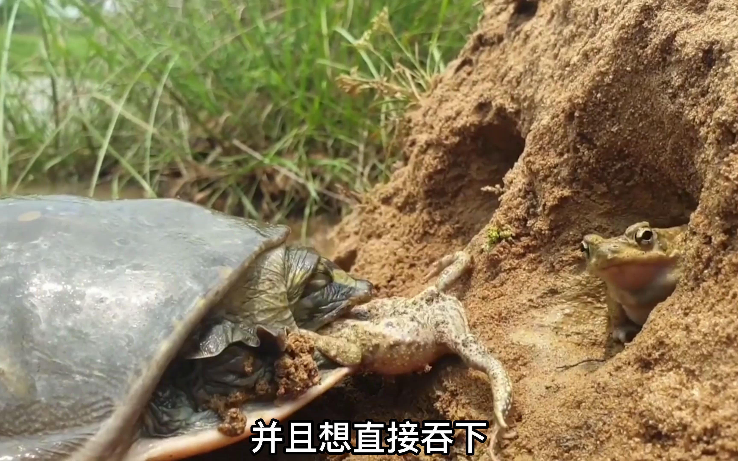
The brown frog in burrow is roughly four centimetres across.
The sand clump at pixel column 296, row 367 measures two centimetres across.
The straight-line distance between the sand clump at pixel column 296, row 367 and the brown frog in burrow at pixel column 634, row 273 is fourteen centimetres.
